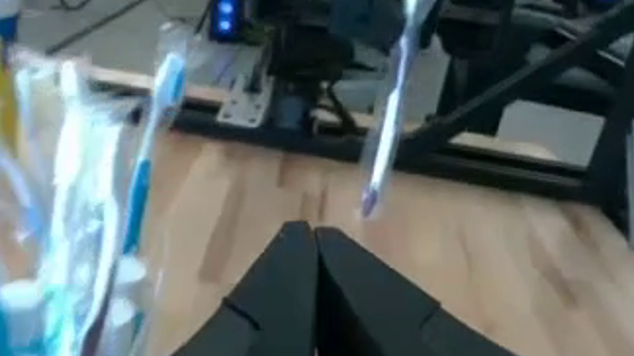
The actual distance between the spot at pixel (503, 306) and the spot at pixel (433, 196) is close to 18.8 centimetres.
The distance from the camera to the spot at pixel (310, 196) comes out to 63.6 centimetres.
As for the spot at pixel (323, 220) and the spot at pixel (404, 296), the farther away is the spot at pixel (323, 220).
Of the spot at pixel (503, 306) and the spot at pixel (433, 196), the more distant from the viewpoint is the spot at pixel (433, 196).
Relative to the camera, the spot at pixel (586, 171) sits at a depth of 77.9 centimetres.
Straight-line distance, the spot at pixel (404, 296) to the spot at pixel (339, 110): 68.3 centimetres.
